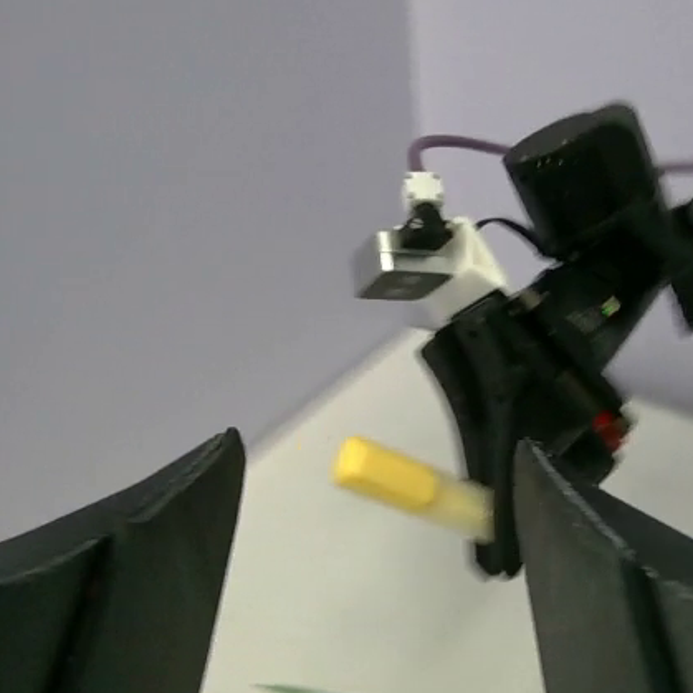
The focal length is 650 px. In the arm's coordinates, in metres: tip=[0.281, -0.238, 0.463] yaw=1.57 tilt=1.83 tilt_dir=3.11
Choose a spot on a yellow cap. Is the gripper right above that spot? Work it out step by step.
Yellow cap: at (371, 470)
Where the gripper would land: below the image
Gap right in the image ≈ -0.019 m
Gap up in the image ≈ 0.084 m
Image right, in the arm's axes = (cos(yaw), sin(yaw)) = (cos(1.57), sin(1.57)) = (0.001, 1.000)
Image up, in the arm's axes = (-sin(yaw), cos(yaw)) = (-1.000, 0.001)
Move = gap right * image right + gap up * image up = -0.019 * (0.001, 1.000) + 0.084 * (-1.000, 0.001) = (-0.084, -0.019) m
Goal = tip + move = (0.281, -0.238) + (-0.084, -0.019) = (0.197, -0.257) m
Length of the move = sqrt((-0.084)^2 + (-0.019)^2) = 0.086 m
Lined up (within 0.02 m)? 0.086 >= 0.02, so no
